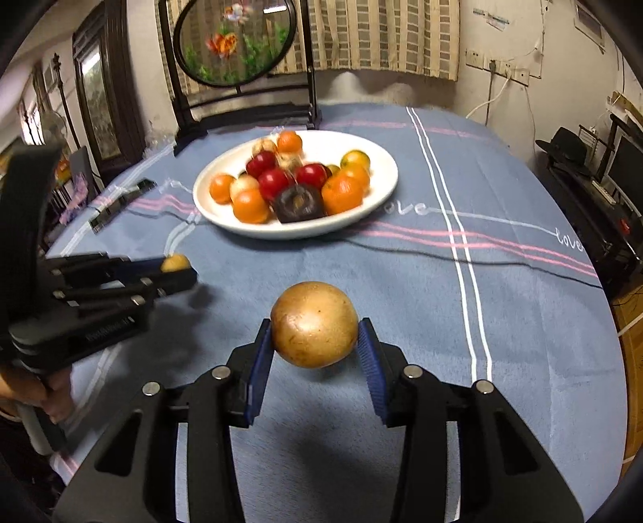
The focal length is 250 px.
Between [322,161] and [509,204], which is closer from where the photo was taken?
[509,204]

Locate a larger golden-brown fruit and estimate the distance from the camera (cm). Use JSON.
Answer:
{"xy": [314, 324], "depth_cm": 11.0}

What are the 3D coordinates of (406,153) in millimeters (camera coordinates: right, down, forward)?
(139, -173, 347)

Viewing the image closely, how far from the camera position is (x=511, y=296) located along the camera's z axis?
166mm

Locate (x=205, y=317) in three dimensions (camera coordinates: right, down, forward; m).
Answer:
(-0.096, 0.046, 0.191)

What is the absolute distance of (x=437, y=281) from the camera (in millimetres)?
190

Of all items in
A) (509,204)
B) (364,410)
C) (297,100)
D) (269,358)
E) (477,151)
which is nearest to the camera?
(269,358)

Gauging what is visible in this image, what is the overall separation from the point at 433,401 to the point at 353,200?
194 millimetres

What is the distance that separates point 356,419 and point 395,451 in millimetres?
34

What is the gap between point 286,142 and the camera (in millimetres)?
328

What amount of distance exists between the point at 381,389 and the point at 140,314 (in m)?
0.12

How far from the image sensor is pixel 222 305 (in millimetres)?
198

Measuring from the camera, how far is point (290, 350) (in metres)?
0.11

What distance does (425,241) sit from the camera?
0.22 metres

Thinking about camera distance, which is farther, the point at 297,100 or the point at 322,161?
the point at 297,100

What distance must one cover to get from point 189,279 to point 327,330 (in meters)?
0.12

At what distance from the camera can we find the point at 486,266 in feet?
0.62

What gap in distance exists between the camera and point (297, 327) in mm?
110
